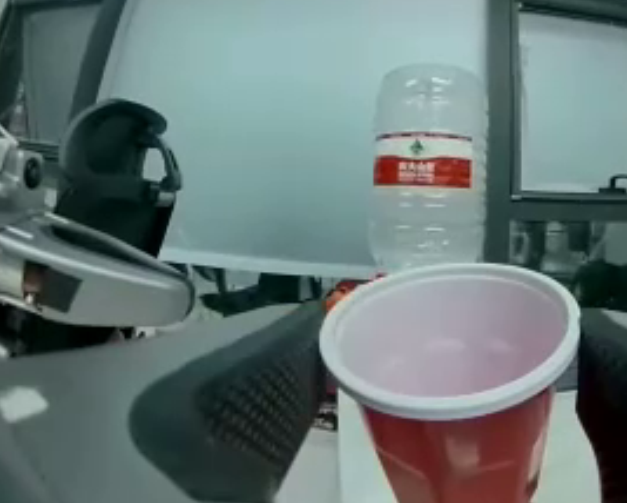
Guess how far the red cup at [452, 403] is from the lens. [cm] Roughly is fine.
7

Please tell me the depth of point [588, 34] as seen from the camera. [cm] Roughly is fine.
86

